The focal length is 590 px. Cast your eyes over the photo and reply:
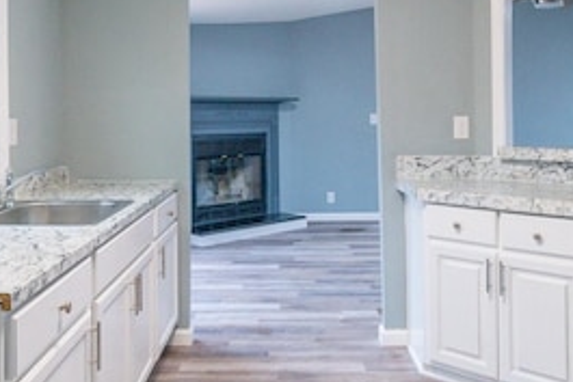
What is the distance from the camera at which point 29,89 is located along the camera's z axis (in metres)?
2.92

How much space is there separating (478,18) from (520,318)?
1.51 meters

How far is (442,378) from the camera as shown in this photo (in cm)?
284

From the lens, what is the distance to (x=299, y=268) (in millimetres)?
4990

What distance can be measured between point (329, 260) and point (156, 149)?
2380mm

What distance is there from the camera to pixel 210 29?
6.88m

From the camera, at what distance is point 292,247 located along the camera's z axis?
5818 mm

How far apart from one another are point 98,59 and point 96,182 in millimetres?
689

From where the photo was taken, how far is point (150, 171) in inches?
131

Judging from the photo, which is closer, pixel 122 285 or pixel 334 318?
pixel 122 285

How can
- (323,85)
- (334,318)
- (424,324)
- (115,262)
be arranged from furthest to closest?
(323,85)
(334,318)
(424,324)
(115,262)

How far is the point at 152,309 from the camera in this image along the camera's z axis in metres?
2.79

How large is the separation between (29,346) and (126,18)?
2283 millimetres

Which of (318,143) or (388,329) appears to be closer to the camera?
(388,329)

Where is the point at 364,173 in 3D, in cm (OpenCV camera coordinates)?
(92, -23, 697)

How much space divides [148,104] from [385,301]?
1.69 meters

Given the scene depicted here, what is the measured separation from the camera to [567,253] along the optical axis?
7.60 feet

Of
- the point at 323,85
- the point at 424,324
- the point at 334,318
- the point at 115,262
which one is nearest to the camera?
the point at 115,262

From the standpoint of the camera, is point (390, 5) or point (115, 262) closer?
point (115, 262)

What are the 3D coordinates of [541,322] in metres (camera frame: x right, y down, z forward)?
(1.03, 0.52, 2.43)

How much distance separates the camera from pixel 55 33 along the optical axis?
322 cm

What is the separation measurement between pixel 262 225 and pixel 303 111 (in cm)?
149

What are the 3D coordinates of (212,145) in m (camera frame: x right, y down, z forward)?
(-0.79, -0.52, 6.46)
